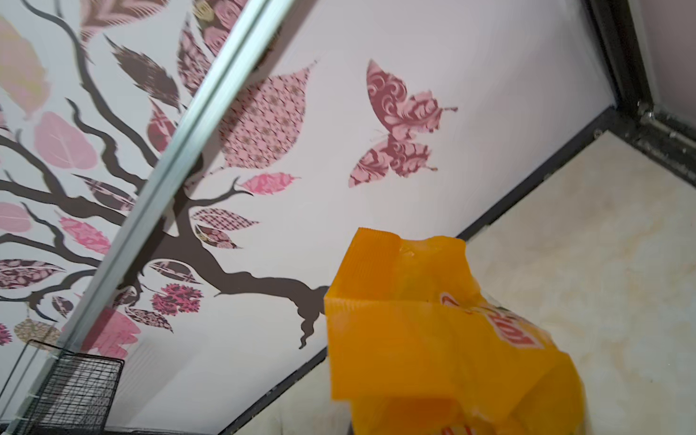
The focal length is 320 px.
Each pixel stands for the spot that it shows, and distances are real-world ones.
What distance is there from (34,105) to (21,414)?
61.0cm

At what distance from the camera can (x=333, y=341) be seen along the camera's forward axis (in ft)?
0.271

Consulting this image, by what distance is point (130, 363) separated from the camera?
2.201ft

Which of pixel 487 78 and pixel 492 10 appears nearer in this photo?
pixel 492 10

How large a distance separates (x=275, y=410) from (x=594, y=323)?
0.675m

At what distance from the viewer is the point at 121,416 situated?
783 mm

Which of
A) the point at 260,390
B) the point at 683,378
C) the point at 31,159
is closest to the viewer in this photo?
the point at 683,378

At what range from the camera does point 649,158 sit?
367 mm

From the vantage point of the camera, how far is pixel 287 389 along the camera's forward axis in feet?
2.503

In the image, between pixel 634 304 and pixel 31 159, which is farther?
pixel 31 159

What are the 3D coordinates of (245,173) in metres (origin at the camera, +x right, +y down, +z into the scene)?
(-0.140, -0.056, 0.459)

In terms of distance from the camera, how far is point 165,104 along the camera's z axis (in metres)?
0.383

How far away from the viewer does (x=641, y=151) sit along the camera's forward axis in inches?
14.88

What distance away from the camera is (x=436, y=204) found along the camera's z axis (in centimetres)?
53.4

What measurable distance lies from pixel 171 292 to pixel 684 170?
0.754m

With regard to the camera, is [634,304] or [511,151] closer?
[634,304]

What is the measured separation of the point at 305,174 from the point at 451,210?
0.257m

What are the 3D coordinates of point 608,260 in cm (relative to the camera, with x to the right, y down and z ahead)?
(31.5, 4.8, 35.4)

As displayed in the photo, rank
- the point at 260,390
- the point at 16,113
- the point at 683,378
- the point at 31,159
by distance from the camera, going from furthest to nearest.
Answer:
the point at 260,390, the point at 31,159, the point at 16,113, the point at 683,378

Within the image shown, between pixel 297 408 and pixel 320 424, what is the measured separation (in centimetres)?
9.2

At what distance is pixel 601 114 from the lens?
0.455m

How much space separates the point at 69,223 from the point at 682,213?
2.464 feet

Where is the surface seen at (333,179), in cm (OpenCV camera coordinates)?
(-2.0, -5.4, 48.7)
